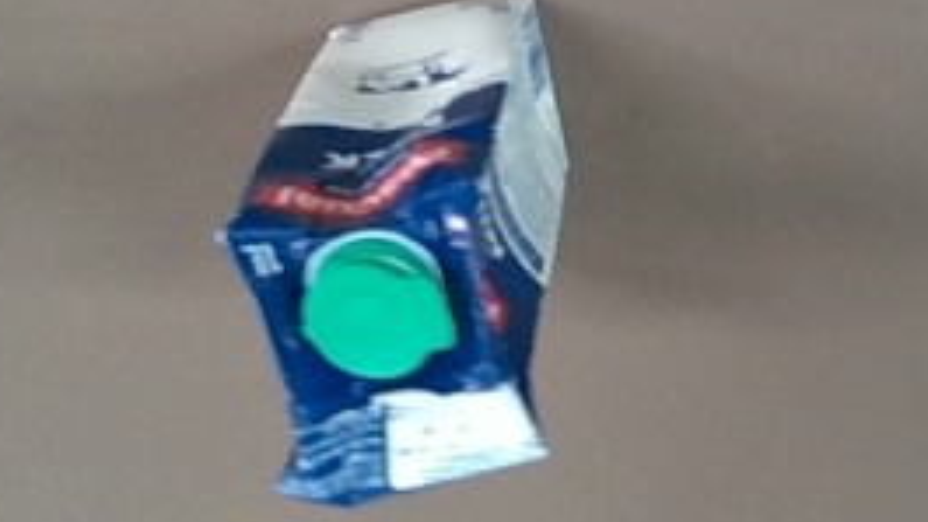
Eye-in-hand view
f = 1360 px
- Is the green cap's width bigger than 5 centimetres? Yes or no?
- no
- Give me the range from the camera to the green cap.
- around 31.8 centimetres
